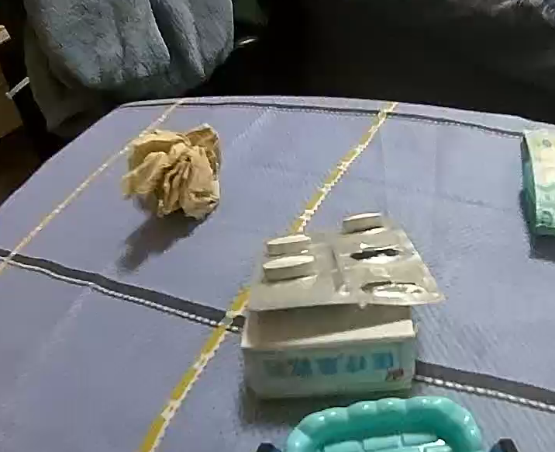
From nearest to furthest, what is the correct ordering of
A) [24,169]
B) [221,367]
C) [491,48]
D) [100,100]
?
[221,367] → [491,48] → [100,100] → [24,169]

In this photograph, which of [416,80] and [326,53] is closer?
[416,80]

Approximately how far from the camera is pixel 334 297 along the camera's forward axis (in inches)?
5.29

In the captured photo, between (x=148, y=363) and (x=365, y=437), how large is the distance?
0.087 metres

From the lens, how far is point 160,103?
0.364m

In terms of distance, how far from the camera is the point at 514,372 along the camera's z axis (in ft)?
0.429

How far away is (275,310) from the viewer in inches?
5.41

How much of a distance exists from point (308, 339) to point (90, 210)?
0.181 m

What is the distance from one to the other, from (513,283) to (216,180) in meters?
0.151

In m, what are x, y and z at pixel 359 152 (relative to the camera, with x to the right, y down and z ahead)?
(0.041, -0.039, 0.247)

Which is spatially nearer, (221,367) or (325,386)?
(325,386)

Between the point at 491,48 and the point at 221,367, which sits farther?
the point at 491,48

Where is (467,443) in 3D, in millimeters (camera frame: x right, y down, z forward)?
(47, 54, 103)

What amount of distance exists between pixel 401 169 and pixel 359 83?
0.408 metres

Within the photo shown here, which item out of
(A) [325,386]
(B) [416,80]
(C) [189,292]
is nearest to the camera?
(A) [325,386]

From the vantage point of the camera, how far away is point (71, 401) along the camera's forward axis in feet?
0.522

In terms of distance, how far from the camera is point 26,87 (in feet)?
4.763

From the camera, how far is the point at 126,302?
0.632ft

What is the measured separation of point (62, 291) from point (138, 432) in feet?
0.309

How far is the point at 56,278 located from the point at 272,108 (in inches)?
6.74

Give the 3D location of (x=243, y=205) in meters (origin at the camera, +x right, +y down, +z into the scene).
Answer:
(-0.016, -0.010, 0.228)

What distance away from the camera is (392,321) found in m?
0.127

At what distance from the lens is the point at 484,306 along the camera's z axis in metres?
0.154
